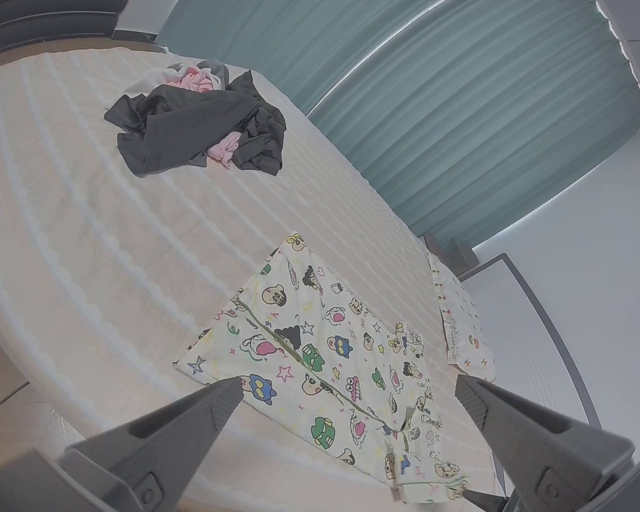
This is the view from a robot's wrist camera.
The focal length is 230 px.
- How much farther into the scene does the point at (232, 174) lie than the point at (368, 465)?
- 0.22 m
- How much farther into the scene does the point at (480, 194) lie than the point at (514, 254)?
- 0.20 m
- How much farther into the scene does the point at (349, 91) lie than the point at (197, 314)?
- 1.08 m
